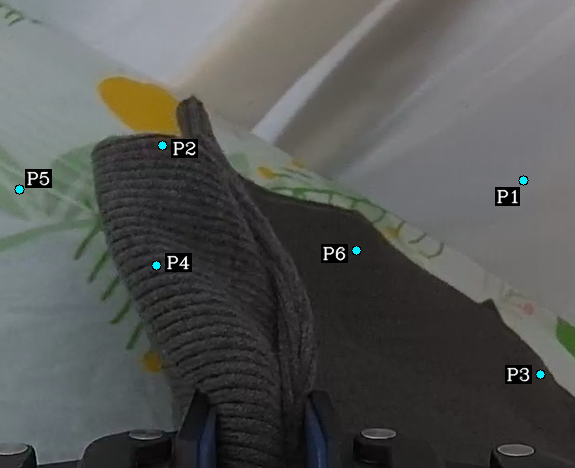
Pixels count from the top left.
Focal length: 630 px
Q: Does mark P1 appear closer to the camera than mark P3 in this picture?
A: no
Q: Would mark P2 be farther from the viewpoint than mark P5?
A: no
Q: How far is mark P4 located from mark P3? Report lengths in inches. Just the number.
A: 12.5
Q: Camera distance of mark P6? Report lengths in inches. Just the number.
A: 12.9
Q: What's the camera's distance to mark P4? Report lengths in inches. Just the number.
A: 6.2
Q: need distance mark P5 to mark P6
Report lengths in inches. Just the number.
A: 6.7
